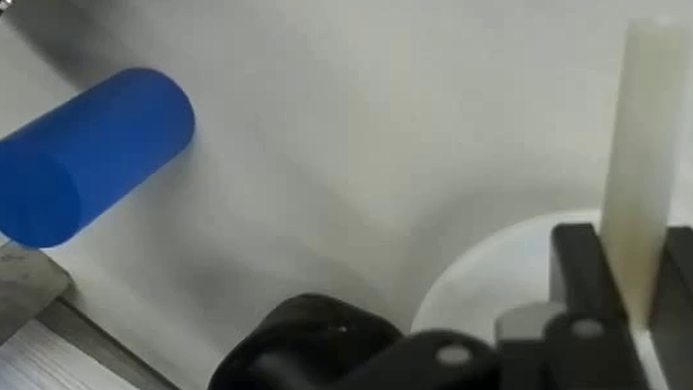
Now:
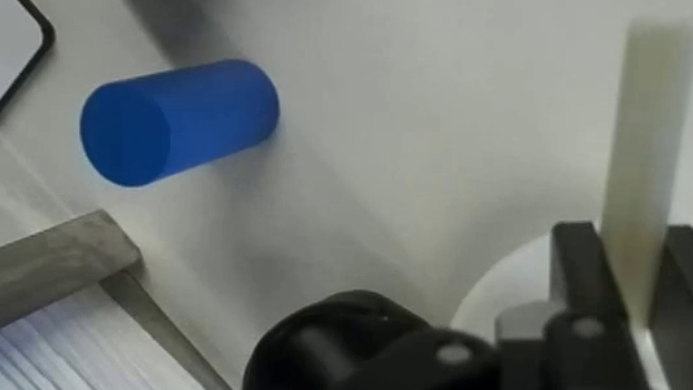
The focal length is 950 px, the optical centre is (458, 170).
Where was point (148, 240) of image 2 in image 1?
[77, 262]
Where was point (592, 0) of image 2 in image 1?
out of view
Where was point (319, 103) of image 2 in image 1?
[237, 106]
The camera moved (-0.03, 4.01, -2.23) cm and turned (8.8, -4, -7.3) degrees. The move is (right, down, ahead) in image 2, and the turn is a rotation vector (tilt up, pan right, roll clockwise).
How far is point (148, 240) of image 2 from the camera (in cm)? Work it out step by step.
Match in image 1: (77, 262)
Lens distortion: small
Without the rotation = (77, 262) rotated by (-8.8, 4, 7.3) degrees = (127, 362)
Parallax in y = 362 - 240 = 122 px
Pixels from centre = 362 - 170 = 192 px
Depth = (focal length * move down - pixels from centre * move ahead) / parallax = (950 * 4.01 - 192 * (-2.23)) / 122 = (3809.5 - (-428.16)) / 122 = 4237.66 / 122 = 34.7 cm
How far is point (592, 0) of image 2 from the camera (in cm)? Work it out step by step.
Match in image 1: out of view, so can't triangulate
Estimated depth ~ 27.7 cm
